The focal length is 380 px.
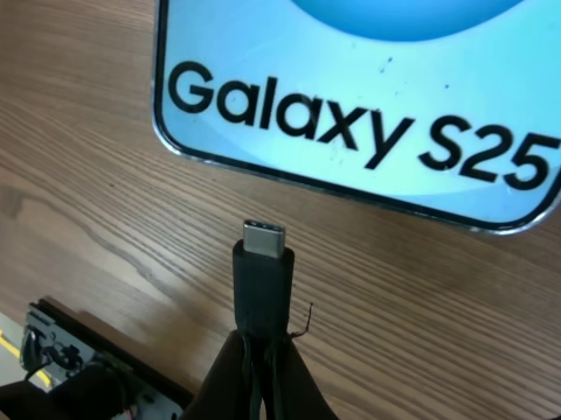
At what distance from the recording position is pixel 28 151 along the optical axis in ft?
1.48

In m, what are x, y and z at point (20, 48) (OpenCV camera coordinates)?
(-0.313, -0.195, 0.435)

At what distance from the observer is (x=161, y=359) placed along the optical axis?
42.3 centimetres

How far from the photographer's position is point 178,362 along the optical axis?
0.42m

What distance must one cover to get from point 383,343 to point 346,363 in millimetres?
41

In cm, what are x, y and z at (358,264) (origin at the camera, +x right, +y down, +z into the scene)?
(6.8, 4.8, 33.9)

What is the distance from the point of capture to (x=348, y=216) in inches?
13.24

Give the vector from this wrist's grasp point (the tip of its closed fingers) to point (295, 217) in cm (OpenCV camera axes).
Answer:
(1.8, -2.8, 25.7)

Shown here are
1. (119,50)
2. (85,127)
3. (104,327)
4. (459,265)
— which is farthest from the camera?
(104,327)

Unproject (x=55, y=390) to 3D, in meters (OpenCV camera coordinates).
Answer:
(-0.224, 0.180, 0.364)

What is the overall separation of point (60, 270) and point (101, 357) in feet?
0.41

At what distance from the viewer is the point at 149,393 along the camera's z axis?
394 millimetres

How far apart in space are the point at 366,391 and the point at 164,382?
218 mm

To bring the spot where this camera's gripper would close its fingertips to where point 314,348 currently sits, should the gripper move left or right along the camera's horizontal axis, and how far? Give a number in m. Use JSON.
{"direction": "right", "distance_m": 0.038}

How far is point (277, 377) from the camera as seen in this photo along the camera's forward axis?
0.07 m

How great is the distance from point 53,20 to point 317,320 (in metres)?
0.44

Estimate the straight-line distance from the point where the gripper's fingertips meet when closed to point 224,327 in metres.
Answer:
0.31

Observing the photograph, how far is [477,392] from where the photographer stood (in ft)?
1.05

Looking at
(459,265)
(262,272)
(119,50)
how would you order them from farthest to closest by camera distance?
(119,50)
(459,265)
(262,272)

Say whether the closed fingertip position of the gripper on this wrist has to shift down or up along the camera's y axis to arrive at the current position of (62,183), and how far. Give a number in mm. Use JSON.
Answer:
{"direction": "up", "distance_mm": 66}

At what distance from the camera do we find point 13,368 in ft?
5.41

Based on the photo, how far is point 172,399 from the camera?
38.9 cm

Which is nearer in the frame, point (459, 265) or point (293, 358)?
point (293, 358)

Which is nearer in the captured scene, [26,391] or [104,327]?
[26,391]

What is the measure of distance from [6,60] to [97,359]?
1.245 feet

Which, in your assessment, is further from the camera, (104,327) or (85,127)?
(104,327)

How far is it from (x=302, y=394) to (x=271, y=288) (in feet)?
0.07
